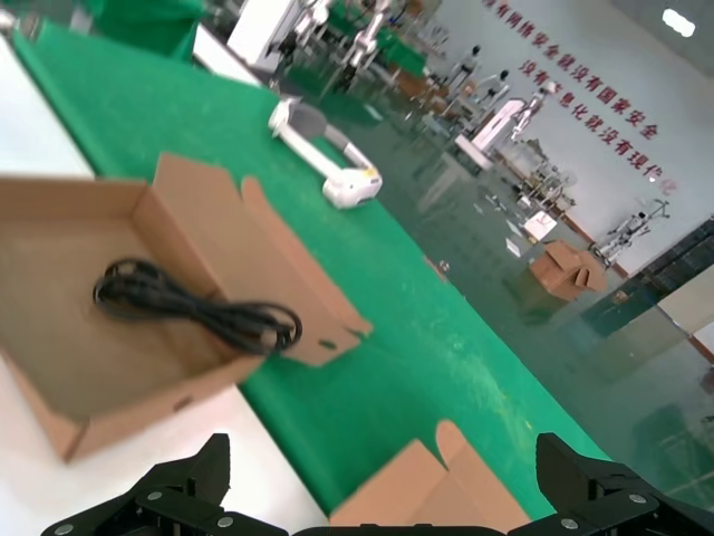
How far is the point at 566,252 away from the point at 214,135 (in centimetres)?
343.1

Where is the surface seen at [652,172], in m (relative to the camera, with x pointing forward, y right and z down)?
(5.335, 3.616, -1.201)

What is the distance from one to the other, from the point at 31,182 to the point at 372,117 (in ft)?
14.954

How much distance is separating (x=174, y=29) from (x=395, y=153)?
317.3 cm

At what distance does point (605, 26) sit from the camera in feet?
17.608

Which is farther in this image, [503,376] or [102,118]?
[503,376]

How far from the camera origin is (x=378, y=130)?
4489 mm

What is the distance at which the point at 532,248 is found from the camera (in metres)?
4.641

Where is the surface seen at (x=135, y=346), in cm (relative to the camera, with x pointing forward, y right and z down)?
(40.1, -20.6, 7.1)

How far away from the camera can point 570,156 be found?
5.654 metres

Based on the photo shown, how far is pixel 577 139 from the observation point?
5.610 m

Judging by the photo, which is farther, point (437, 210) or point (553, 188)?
point (553, 188)

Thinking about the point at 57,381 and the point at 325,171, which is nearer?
the point at 57,381

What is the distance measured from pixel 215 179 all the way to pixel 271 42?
6.808ft

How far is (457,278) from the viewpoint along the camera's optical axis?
10.048 feet

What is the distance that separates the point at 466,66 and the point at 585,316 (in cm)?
384.0

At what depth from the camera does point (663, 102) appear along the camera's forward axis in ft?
17.133

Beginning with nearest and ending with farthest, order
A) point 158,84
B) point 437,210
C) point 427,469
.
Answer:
point 427,469 < point 158,84 < point 437,210

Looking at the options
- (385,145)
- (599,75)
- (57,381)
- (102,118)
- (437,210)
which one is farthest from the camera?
(599,75)

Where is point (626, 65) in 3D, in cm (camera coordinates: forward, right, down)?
(532.6, 329.7, -252.1)

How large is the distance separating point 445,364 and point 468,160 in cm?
557.2

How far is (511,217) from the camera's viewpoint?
500.1cm

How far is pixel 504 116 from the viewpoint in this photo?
534.8cm
